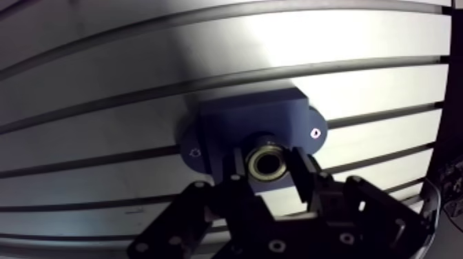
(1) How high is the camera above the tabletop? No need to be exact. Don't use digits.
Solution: eighteen centimetres
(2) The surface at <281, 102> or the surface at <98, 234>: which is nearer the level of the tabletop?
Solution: the surface at <98, 234>
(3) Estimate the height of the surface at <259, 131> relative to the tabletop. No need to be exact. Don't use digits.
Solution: two centimetres
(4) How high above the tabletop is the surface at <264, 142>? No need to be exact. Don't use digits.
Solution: three centimetres
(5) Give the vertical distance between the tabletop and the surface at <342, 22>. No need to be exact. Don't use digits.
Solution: zero centimetres
